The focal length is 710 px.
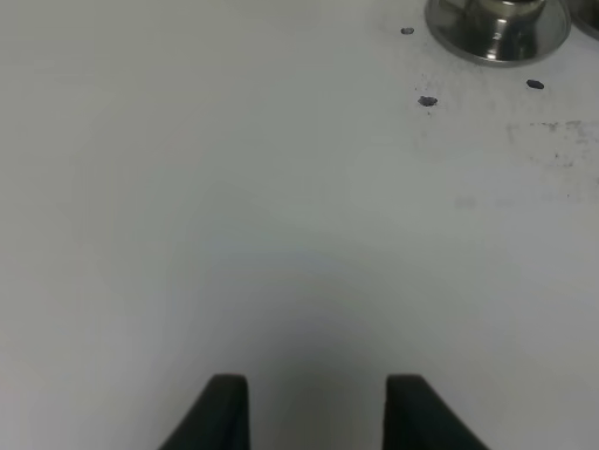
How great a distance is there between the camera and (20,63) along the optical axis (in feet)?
1.50

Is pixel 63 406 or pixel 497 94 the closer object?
pixel 63 406

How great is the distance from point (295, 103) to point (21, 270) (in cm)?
18.9

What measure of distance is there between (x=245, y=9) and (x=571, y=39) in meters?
0.22

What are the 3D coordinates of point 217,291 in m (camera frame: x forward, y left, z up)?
(0.368, 0.043, -0.034)

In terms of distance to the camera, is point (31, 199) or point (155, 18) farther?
point (155, 18)

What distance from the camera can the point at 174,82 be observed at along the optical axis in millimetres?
452

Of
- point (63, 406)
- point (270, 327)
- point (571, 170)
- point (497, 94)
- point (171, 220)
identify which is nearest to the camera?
point (63, 406)

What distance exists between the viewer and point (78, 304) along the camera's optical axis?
1.182ft

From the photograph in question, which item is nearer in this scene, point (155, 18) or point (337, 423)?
point (337, 423)

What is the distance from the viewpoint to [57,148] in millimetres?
418

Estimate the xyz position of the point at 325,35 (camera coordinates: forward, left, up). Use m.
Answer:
(0.482, -0.018, 0.128)

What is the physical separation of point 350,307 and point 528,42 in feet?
0.75

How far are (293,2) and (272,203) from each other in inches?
6.86

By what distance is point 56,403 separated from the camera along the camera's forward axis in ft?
1.09

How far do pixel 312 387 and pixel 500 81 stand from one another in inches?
9.57

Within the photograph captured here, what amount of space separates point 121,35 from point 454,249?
261 millimetres

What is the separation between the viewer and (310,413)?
33.3 cm

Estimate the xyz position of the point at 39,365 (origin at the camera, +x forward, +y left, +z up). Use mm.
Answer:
(341, 124, -67)

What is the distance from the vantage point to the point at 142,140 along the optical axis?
425 millimetres

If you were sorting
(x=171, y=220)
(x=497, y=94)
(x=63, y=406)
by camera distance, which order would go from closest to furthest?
(x=63, y=406)
(x=171, y=220)
(x=497, y=94)

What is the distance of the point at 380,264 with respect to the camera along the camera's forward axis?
381mm

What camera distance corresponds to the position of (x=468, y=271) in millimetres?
380
